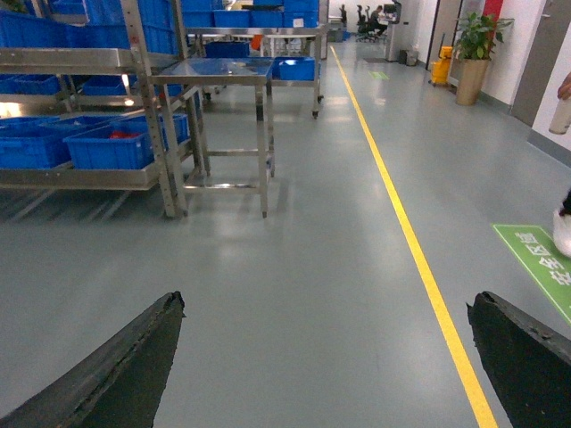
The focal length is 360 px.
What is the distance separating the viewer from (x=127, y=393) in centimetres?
7.2

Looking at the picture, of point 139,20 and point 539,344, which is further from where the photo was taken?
point 139,20

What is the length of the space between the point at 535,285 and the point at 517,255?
0.763ft

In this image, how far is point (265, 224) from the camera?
6.596 feet

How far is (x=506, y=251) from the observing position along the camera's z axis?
5.886ft

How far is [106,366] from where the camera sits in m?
0.069

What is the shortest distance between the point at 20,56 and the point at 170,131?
650 mm

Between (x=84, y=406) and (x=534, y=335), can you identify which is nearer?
(x=84, y=406)

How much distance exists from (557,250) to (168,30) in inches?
96.36

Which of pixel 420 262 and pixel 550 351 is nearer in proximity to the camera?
pixel 550 351

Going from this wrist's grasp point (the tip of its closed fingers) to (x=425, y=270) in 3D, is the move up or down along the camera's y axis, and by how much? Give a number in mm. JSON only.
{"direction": "down", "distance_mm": 203}

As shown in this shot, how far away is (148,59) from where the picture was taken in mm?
1646

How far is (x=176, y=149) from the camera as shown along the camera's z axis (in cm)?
188.4

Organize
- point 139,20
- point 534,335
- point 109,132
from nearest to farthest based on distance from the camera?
1. point 534,335
2. point 139,20
3. point 109,132

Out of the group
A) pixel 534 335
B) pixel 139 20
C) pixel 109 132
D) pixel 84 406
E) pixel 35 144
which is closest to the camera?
pixel 84 406

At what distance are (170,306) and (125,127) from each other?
2343 millimetres

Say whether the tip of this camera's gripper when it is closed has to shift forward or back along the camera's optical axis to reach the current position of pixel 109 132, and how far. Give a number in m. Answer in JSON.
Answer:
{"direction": "forward", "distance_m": 2.001}

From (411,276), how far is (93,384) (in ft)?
5.503

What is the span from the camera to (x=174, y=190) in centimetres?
201.6

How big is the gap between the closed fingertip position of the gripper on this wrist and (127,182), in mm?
1888

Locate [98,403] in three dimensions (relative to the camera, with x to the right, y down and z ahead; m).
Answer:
(-0.034, 0.032, 0.063)

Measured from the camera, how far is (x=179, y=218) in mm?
2074

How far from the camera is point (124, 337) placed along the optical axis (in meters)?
0.078

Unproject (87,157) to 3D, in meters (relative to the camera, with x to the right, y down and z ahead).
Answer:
(-1.003, -0.321, 1.762)

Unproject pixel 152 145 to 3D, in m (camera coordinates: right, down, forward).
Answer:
(-0.706, -0.389, 1.817)

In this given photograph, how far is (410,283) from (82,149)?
5.513 feet

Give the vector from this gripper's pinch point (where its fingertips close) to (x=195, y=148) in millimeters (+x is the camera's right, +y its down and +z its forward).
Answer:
(-666, -533, 2369)
